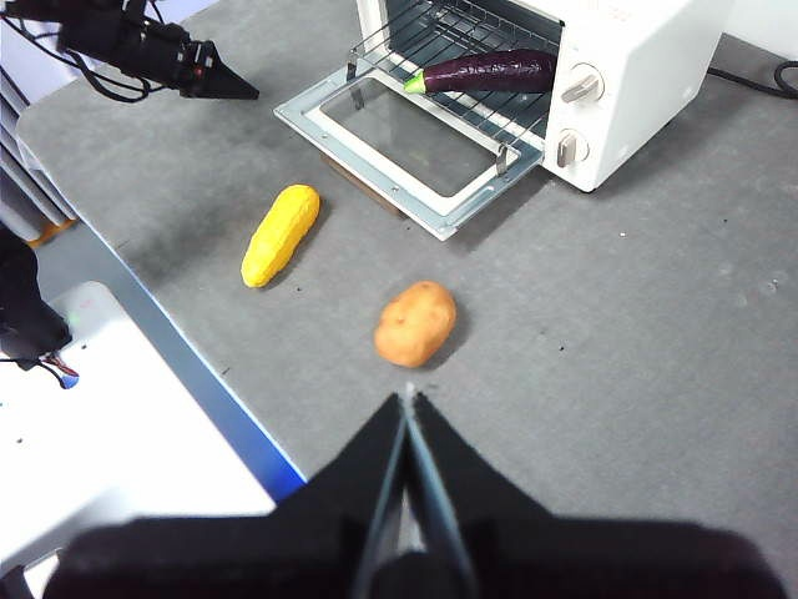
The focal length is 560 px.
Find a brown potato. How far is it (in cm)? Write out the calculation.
Position in the image: (417, 321)
Edges: (383, 356), (448, 291)
Size in pixels = √((448 - 383)² + (356 - 291)²) = 92 px
Actual size ≈ 8.7 cm
Distance from the camera = focal length · actual size / size in pixels = 560 · 8.7 / 92 = 53.0 cm
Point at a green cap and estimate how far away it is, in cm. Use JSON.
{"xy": [414, 86], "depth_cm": 61.5}
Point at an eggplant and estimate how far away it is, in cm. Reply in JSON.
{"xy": [521, 69], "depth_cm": 56.9}
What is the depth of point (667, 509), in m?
0.455
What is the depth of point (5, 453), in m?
0.518
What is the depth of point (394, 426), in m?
0.109
